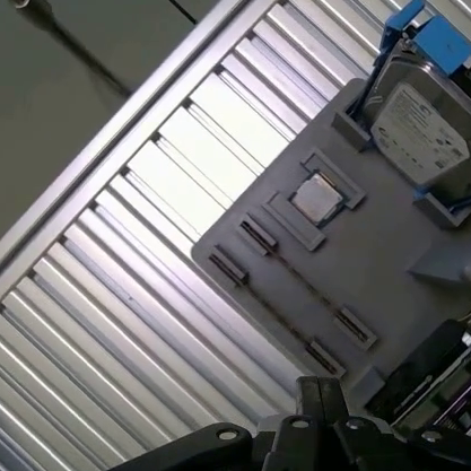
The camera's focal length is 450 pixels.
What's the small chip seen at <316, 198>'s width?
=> 0.036 m.
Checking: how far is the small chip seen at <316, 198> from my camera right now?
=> 0.361 m.
